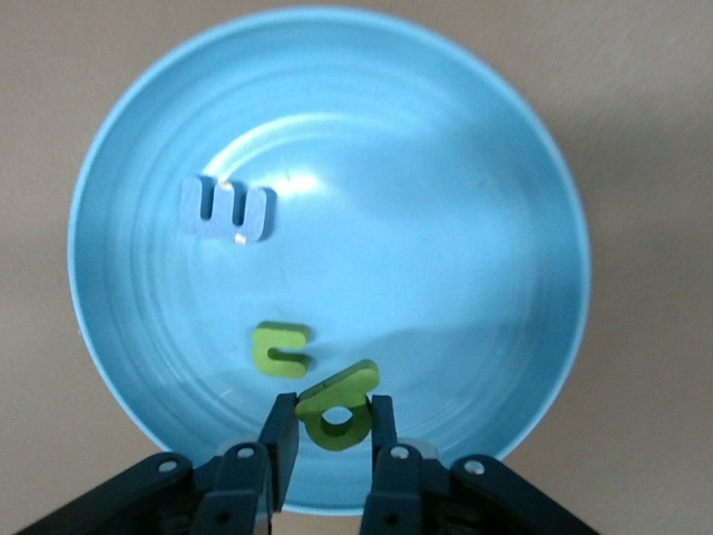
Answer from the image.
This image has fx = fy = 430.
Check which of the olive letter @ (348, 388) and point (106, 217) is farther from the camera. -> Point (106, 217) is further.
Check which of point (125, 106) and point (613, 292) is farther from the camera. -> Point (613, 292) is further.
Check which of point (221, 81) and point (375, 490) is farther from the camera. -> Point (221, 81) is further.
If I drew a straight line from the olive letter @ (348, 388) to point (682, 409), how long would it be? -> Around 15.9 cm, point to point.
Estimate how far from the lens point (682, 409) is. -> 19.4 cm, roughly.
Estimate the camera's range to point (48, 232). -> Depth: 19.6 cm.
